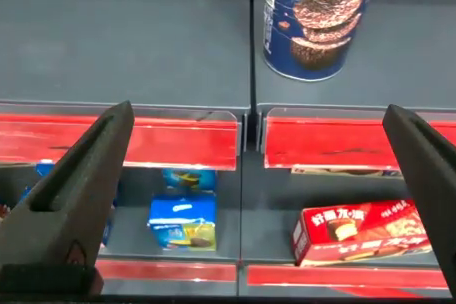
the dark blue cracker box seen at (182, 218) - width (centimeters): 9.6
the dark blue cracker box seen at (182, 218) ↔ the red box seen at (344, 233) distance (centimeters): 24.5
depth of the dark blue cracker box seen at (182, 218) (centimeters): 47.6
range to the red box seen at (344, 233) (centimeters): 49.2
